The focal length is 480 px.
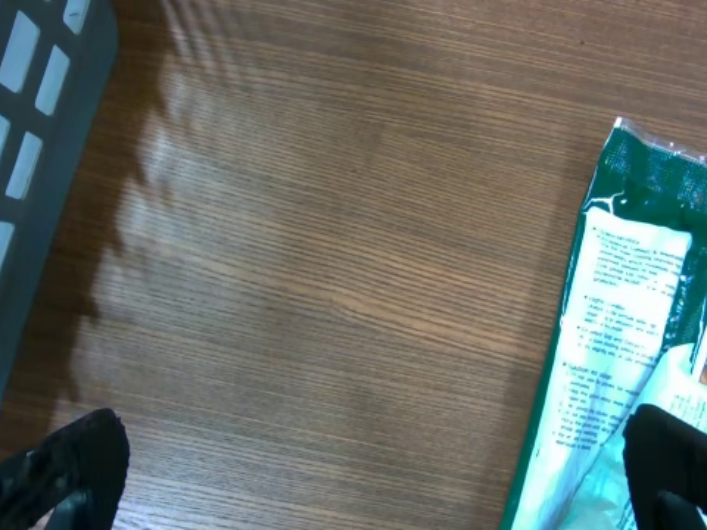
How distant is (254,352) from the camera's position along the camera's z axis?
24.0 centimetres

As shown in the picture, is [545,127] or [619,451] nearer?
[619,451]

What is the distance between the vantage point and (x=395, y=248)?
0.793 ft

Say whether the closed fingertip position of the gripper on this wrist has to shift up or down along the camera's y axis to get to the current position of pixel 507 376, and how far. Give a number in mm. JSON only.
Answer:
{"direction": "down", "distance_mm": 22}

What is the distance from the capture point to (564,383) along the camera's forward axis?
0.219 meters

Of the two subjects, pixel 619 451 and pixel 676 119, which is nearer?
pixel 619 451

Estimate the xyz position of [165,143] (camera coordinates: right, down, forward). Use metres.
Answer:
(-0.096, -0.062, 0.249)

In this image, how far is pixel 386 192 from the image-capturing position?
244 mm

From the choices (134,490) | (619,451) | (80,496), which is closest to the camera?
(80,496)

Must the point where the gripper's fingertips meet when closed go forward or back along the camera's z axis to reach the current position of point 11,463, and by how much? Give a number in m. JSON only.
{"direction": "back", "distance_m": 0.022}

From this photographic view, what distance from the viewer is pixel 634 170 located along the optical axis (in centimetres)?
23.3

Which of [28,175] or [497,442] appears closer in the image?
[28,175]

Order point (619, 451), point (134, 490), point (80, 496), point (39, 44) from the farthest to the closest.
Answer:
point (134, 490) > point (619, 451) > point (39, 44) > point (80, 496)

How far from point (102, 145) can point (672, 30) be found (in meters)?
0.308

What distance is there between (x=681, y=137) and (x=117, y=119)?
29.5 cm

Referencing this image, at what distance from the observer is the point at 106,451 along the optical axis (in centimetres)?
8.8

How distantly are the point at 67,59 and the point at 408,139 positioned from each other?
0.155 meters

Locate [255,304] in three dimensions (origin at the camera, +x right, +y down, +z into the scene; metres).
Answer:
(-0.048, 0.019, 0.241)

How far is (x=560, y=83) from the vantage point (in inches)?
9.71

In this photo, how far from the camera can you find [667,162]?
0.235m

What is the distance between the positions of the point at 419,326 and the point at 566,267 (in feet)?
0.266

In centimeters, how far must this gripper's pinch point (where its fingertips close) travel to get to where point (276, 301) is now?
15.3

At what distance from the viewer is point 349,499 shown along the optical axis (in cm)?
23.3

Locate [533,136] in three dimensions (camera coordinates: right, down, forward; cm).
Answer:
(9.4, -6.7, 24.5)

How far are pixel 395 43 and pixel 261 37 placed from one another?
0.070 m

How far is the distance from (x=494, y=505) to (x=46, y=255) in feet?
0.836

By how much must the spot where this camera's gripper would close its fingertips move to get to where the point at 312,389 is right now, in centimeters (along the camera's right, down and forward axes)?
(-2.4, 2.7, 14.2)
